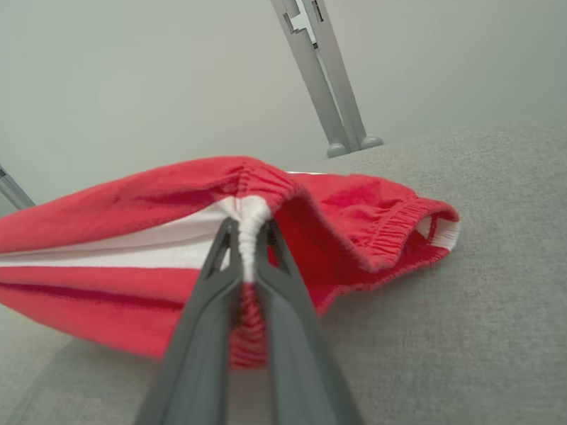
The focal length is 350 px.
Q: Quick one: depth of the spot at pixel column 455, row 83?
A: About 60.3 centimetres
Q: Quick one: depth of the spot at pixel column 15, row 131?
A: About 89.6 centimetres
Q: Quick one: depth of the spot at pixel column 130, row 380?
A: About 25.0 centimetres
